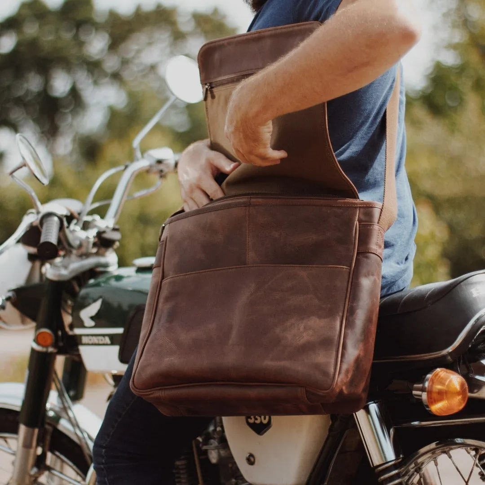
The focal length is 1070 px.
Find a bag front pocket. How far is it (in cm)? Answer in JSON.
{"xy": [249, 327], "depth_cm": 157.6}
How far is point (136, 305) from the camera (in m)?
2.19
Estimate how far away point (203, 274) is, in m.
1.66
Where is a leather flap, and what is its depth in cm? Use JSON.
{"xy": [249, 50], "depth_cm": 165.3}
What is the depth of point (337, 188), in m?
1.62
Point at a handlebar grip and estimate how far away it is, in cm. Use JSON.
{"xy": [49, 237], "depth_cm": 225.9}
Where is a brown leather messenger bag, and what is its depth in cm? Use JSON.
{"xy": [267, 266], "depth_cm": 160.1}
